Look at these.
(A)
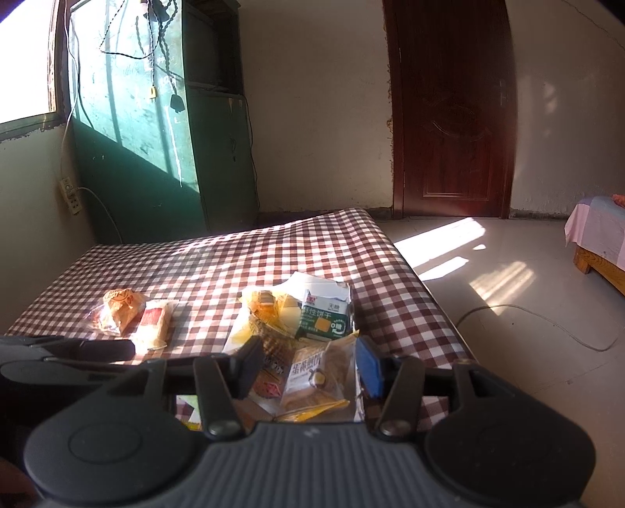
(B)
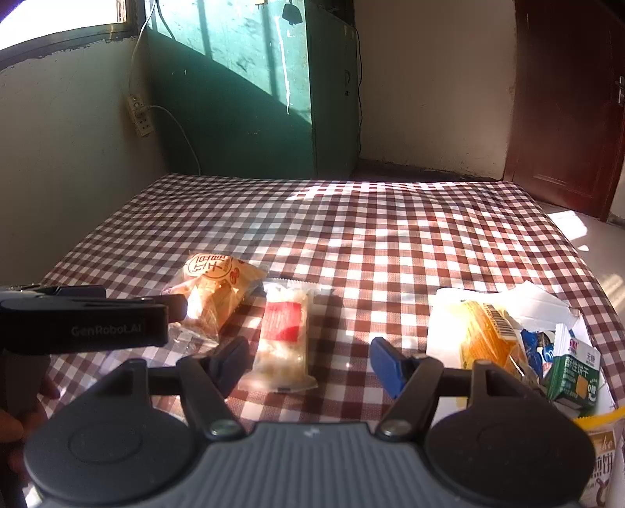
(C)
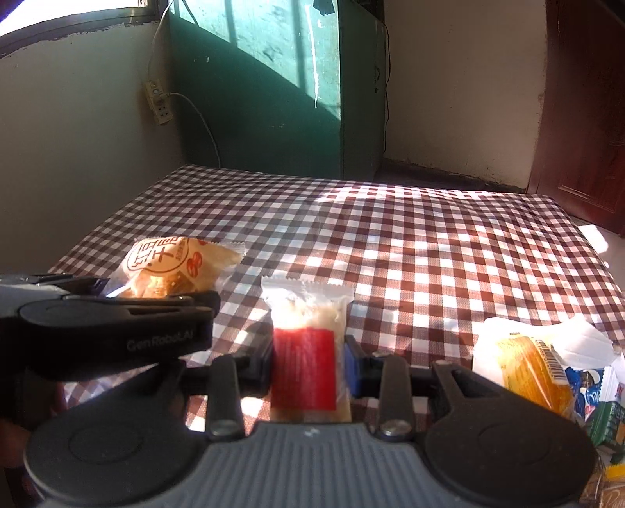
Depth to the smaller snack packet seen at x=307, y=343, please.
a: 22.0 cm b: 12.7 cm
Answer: b
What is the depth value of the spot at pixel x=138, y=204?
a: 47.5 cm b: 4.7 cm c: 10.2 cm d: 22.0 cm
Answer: a
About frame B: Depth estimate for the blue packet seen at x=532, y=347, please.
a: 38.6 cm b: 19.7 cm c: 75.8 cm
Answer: b
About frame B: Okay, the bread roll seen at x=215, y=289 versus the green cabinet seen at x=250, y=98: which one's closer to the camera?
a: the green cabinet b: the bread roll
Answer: b
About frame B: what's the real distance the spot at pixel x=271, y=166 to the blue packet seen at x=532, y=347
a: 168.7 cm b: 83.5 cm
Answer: b
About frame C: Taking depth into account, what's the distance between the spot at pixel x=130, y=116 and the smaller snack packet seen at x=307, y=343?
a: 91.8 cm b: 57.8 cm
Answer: a
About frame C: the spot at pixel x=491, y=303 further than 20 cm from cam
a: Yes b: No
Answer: a
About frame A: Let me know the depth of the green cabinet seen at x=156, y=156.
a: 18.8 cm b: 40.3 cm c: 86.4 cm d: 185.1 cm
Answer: c
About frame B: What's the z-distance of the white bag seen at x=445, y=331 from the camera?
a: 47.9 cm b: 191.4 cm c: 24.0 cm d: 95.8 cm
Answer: c
